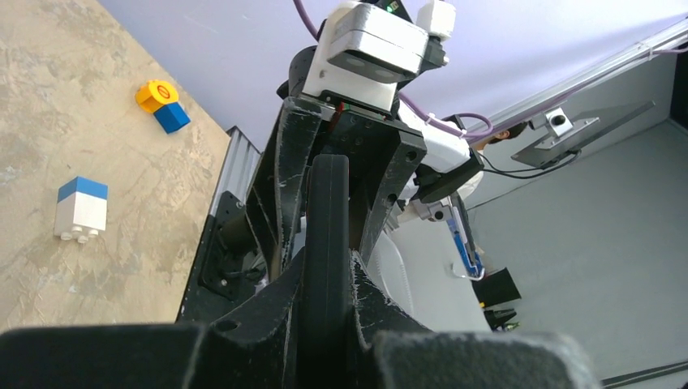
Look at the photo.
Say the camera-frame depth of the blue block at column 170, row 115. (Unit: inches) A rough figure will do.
Roughly 22 in.
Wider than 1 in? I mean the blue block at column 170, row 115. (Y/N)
Y.
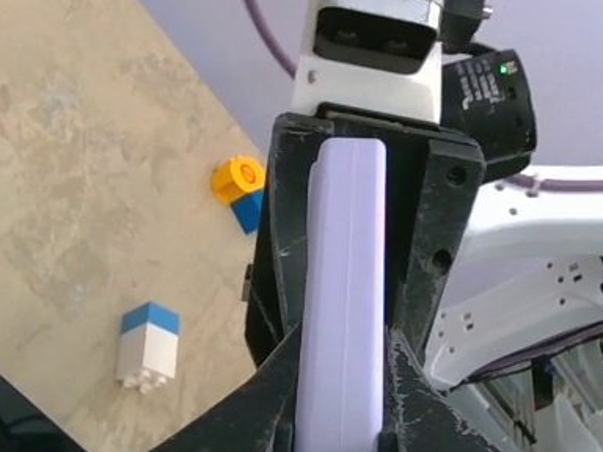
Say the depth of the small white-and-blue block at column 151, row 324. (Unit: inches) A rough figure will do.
Roughly 21 in.
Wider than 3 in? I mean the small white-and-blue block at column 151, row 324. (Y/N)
N.
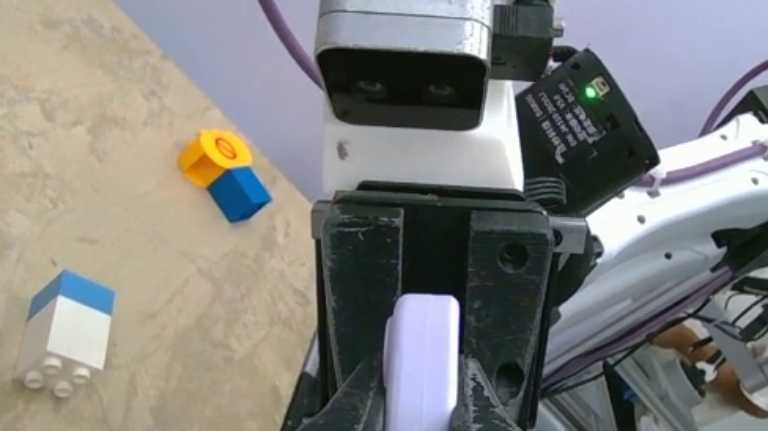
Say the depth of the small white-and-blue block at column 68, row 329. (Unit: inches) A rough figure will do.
Roughly 14 in.
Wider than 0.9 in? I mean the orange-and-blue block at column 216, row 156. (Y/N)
Y.
